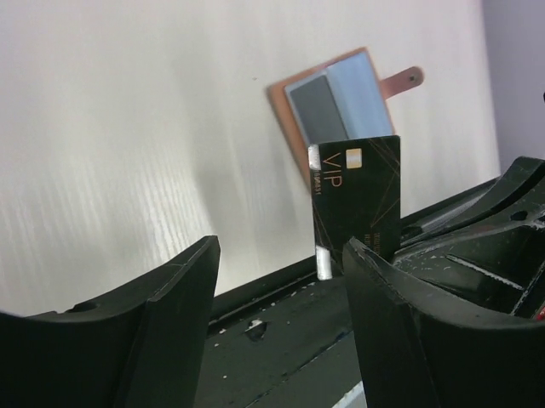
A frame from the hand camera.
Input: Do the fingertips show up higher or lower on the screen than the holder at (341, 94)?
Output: The fingertips are lower in the camera image.
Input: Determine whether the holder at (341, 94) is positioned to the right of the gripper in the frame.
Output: Yes
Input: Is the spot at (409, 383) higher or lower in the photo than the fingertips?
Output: The spot at (409, 383) is lower in the photo.
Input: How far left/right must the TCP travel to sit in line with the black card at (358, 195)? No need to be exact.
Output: Roughly 2 inches to the right.
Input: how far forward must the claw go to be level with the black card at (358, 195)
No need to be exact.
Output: About 2 inches along the axis.
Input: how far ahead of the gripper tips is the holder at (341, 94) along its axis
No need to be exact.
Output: I'd say 8 inches.
